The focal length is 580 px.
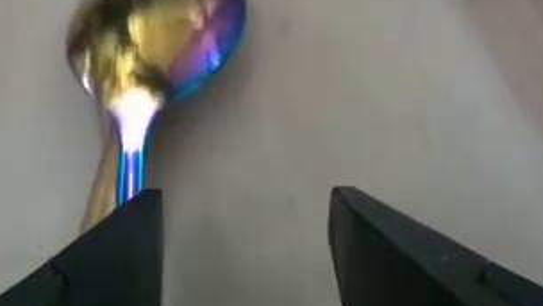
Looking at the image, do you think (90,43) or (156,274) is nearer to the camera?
(156,274)

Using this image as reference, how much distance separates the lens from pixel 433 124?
0.133 meters

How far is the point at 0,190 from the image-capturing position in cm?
12.9

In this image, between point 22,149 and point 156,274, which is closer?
point 156,274

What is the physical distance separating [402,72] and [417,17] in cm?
1.7

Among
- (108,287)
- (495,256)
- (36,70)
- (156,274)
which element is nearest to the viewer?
(108,287)

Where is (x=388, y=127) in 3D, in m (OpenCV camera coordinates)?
(0.026, -0.006, 0.133)

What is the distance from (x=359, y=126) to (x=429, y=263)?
5.9 centimetres

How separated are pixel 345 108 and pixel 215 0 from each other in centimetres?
3.9

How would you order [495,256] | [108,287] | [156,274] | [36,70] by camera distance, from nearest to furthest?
[108,287]
[156,274]
[495,256]
[36,70]

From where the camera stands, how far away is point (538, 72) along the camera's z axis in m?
0.138

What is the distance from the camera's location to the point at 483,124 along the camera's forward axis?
133 mm

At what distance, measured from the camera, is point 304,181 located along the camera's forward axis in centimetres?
12.8

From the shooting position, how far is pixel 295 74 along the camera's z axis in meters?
0.140

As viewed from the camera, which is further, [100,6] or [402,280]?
[100,6]

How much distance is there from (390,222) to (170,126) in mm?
62

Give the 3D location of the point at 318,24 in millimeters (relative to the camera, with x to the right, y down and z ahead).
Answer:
(11, -32, 146)

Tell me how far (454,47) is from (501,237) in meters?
0.046

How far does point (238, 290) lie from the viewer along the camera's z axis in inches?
4.67

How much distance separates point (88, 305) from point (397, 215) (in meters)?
0.053

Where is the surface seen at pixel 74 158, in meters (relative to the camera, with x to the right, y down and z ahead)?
(-0.047, 0.001, 0.132)

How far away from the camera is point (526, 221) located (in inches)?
4.86

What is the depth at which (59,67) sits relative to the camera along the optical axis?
0.471 feet
